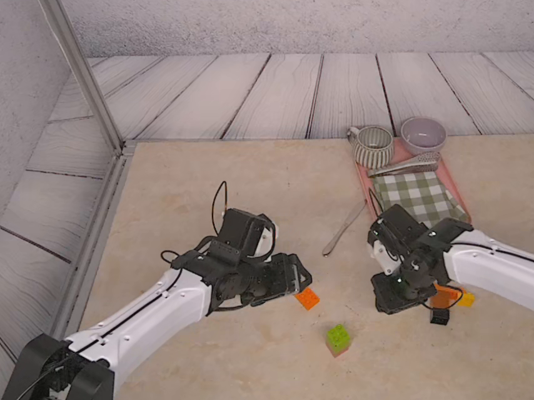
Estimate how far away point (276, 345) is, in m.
0.896
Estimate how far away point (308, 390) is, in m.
0.840
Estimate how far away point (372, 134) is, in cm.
118.8
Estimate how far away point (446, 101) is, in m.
1.185
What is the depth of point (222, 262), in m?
0.681
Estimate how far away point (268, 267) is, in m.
0.771
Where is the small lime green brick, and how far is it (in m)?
(338, 338), 0.845 m
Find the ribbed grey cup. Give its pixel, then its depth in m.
(373, 146), 1.129 m
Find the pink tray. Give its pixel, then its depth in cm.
(401, 157), 118.6 cm
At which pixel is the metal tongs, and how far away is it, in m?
(417, 164), 1.130 m
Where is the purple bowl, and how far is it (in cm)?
(421, 135), 120.5 cm
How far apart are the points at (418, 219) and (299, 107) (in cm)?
40.7
